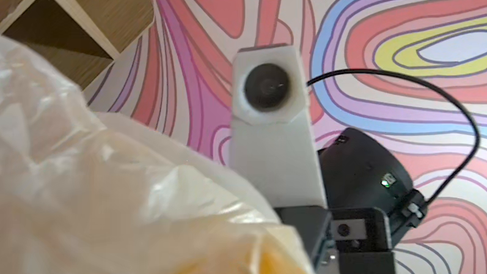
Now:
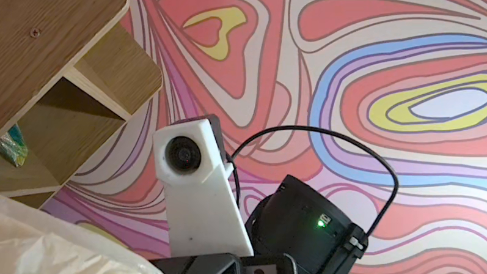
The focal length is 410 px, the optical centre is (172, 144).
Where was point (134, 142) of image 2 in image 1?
[121, 86]
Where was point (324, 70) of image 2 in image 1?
[330, 7]
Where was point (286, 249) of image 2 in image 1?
moved
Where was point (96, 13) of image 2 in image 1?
out of view
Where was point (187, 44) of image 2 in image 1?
out of view
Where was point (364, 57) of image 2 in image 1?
out of view
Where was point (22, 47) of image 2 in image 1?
out of view
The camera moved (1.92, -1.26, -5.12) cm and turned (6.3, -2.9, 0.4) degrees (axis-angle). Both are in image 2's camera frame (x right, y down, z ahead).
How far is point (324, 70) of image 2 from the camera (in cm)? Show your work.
Match in image 1: (330, 7)
Lens distortion: small, but non-square pixels can throw off triangulation
Depth ≈ 69.0 cm
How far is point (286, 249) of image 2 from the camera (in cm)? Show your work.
Match in image 1: it moved, so can't triangulate
Depth ≈ 28.9 cm
